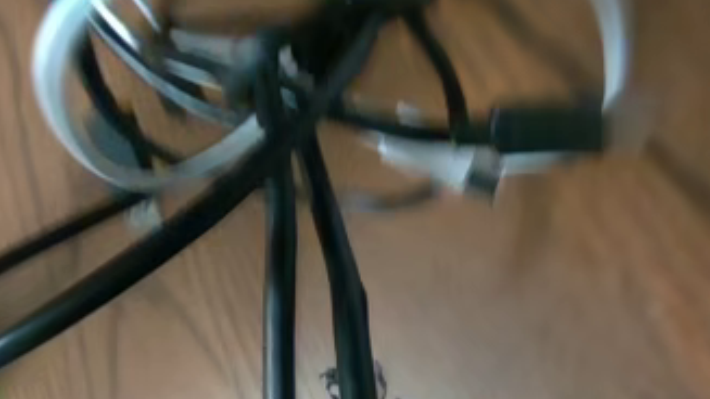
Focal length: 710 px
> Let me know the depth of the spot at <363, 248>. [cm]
37.1 cm, roughly.
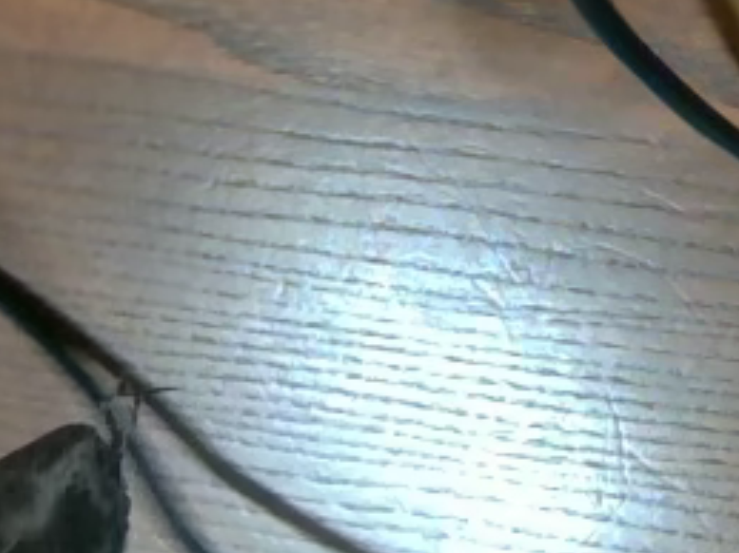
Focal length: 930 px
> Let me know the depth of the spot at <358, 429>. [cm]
19.5 cm, roughly.
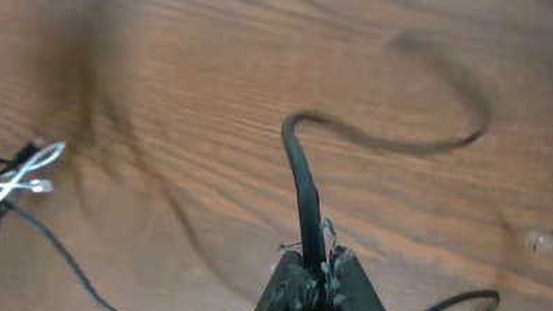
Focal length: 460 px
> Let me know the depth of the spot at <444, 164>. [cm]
36.9 cm, roughly.
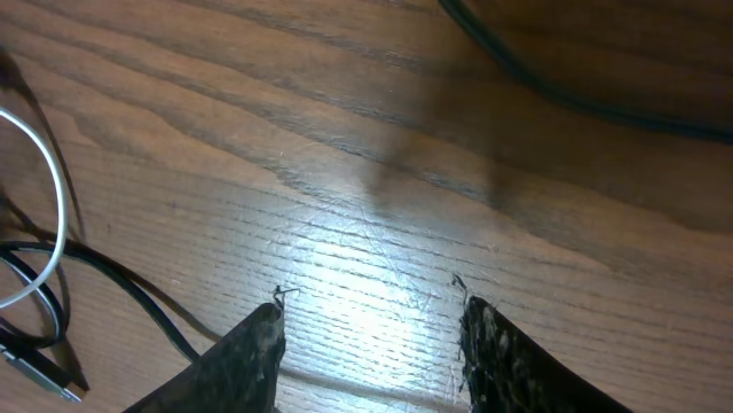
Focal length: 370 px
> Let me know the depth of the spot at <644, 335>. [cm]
12.4 cm, roughly.
